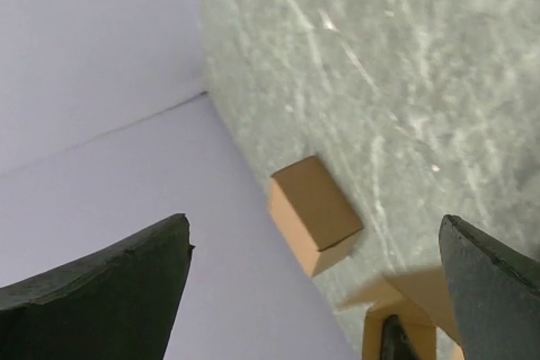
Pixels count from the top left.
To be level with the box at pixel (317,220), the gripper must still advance 0.200 m.
